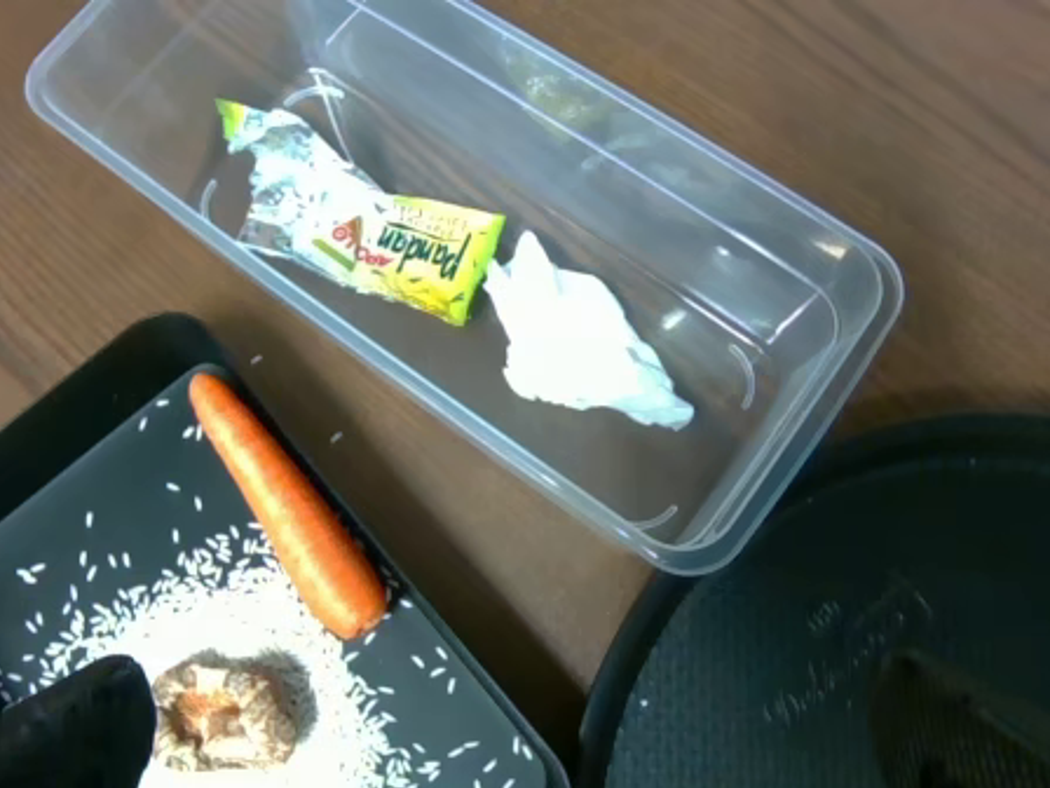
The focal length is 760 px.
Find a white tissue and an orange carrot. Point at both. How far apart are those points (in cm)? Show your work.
White tissue: at (582, 364), depth: about 31.2 cm
Orange carrot: at (322, 559), depth: about 30.6 cm
Offset across the image: about 13.1 cm
Depth offset = 31.2 - 30.6 = 0.6 cm
Total distance = sqrt(offset across the image^2 + depth offset^2) = sqrt(13.1^2 + 0.6^2) = 13.1 cm
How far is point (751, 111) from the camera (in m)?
0.375
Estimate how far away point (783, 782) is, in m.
0.294
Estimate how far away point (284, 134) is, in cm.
33.8
